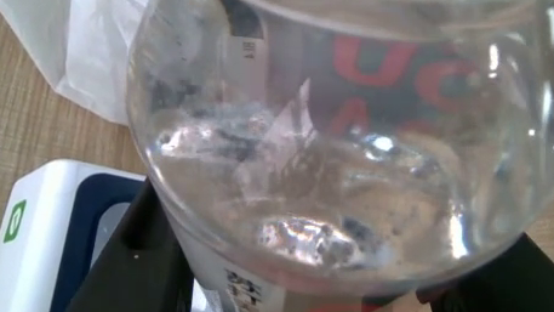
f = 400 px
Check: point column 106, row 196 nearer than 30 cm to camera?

Yes.

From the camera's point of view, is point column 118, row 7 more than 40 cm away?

No.

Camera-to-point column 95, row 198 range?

About 20.8 cm.

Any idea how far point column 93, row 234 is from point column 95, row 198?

About 1.9 cm.

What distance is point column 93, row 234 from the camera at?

About 20.6 cm.

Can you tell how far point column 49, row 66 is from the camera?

About 22.2 cm.

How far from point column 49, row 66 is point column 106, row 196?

About 8.5 cm.

